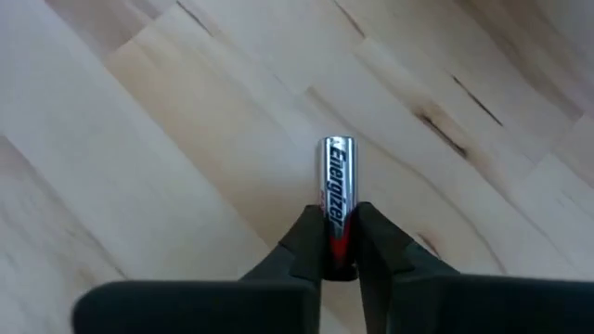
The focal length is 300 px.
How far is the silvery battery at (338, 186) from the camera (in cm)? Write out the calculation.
True size ≈ 4.1 cm
Edge pixels: (338, 136), (338, 267)
Size in pixels = 267 - 136 = 131 px
Distance from the camera = focal length × true size / size in pixels = 300 × 4.1 / 131 = 9.4 cm
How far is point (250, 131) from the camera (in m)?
0.114
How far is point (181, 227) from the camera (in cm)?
10.9
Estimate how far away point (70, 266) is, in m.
0.106
